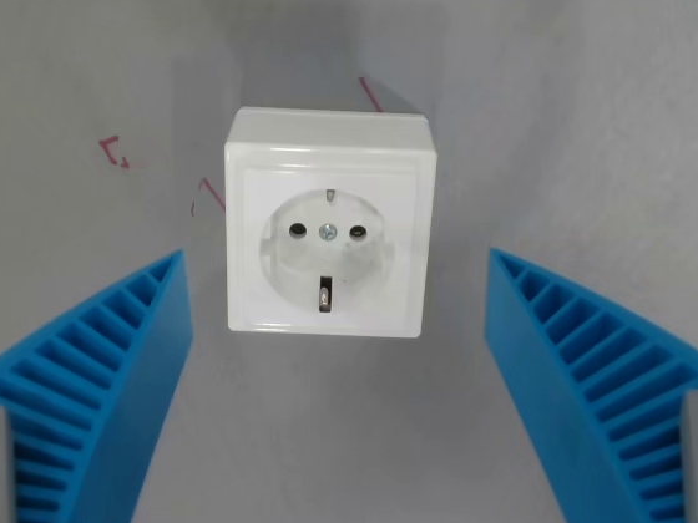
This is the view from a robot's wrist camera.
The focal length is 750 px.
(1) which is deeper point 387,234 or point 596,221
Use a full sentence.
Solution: Comparing point 387,234 with point 596,221, the object at greater depth is point 596,221.
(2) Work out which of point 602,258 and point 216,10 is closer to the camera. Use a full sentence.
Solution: Of point 602,258 and point 216,10, nearest the camera position is point 216,10.
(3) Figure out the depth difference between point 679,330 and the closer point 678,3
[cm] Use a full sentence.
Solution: The depth gap between point 678,3 and the farther point 679,330 is 4.9 centimetres.
